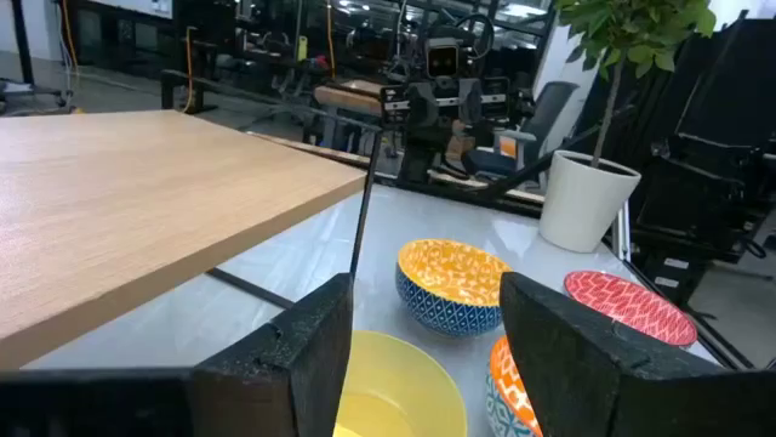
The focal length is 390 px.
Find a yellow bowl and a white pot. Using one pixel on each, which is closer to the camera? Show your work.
Yellow bowl: pixel (388, 384), depth: about 29.2 cm
White pot: pixel (587, 200), depth: about 63.0 cm
Depths: 29.2 < 63.0
Closer to the camera: yellow bowl
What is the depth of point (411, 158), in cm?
76.5
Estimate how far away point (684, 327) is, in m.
0.371
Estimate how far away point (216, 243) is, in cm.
16.7
